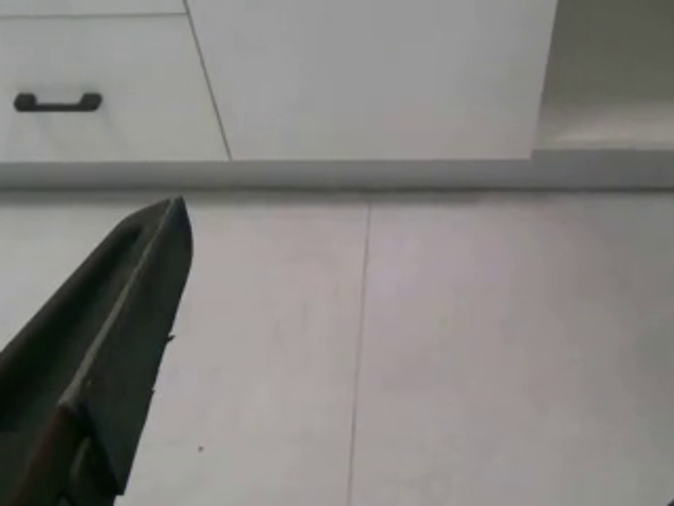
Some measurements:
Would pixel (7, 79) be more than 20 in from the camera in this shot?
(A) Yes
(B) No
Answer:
A
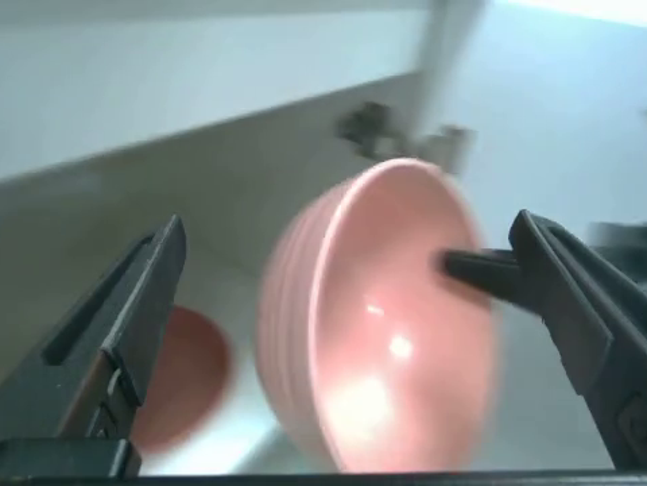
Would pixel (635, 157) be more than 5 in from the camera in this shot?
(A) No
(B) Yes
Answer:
B
